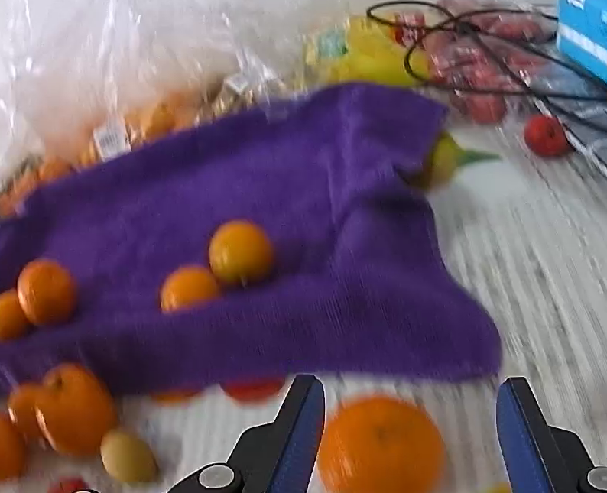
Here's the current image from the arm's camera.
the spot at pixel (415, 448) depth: 13 centimetres
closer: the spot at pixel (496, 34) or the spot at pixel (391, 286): the spot at pixel (391, 286)
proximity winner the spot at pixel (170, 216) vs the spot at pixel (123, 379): the spot at pixel (123, 379)
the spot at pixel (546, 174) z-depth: 24 centimetres
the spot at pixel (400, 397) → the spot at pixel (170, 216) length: 23 centimetres
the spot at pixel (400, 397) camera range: 18 centimetres
